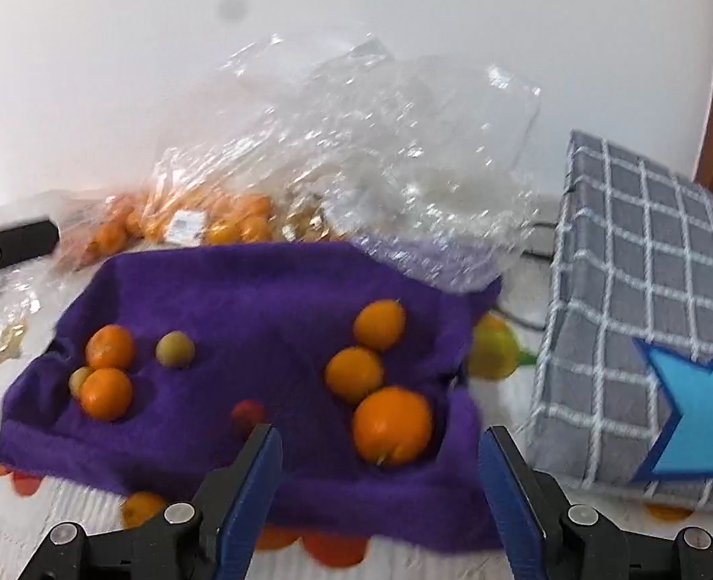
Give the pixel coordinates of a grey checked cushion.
[673, 287]

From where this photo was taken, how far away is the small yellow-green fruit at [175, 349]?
Close to 27.8 centimetres.

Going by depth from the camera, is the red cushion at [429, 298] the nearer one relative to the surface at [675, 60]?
I'd need a view that shows the red cushion, and this one doesn't.

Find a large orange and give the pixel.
[393, 426]

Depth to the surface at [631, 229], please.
The camera is 28.5 centimetres from the surface at [631, 229].

